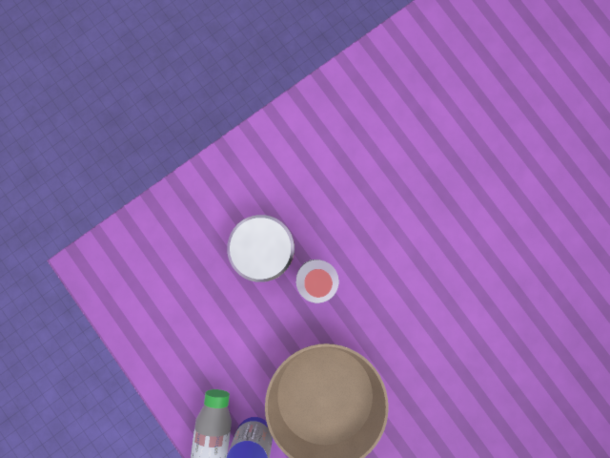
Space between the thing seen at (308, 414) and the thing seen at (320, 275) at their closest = 5.4 cm
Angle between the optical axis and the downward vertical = 4°
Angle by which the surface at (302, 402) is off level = 0°
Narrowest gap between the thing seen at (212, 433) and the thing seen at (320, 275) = 15.8 cm
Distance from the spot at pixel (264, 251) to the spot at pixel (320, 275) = 10.9 cm
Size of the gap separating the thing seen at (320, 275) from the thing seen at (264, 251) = 1.3 cm
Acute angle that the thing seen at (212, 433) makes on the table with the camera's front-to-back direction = 7°
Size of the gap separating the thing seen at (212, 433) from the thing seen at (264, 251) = 14.6 cm
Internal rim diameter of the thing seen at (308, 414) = 14.3 cm
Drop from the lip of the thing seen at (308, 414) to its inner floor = 4.0 cm
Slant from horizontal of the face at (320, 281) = 0°
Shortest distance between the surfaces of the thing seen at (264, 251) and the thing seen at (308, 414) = 9.2 cm
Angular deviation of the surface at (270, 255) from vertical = 90°
